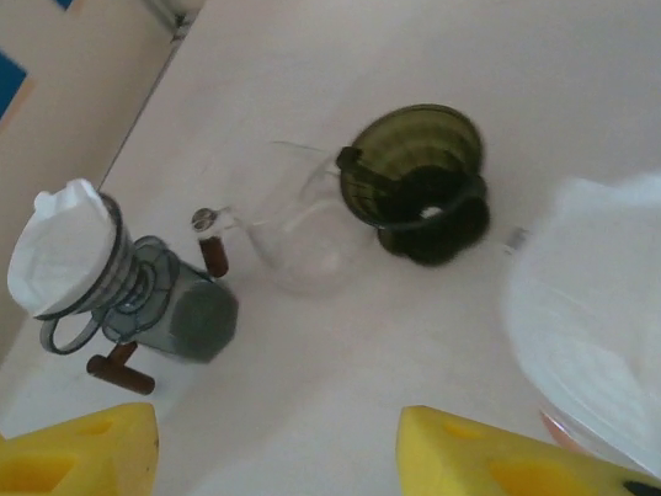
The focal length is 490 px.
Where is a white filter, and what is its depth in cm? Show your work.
Position in the image: (64, 248)
Endpoints: (35, 316), (90, 183)
Span in pixels = √((90 - 35)² + (316 - 183)²) = 144 px
True span ≈ 10.3 cm
Depth = focal length × true span / span in pixels = 490 × 10.3 / 144 = 35.0 cm
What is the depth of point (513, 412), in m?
0.325
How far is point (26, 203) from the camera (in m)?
0.696
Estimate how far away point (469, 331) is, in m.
0.361
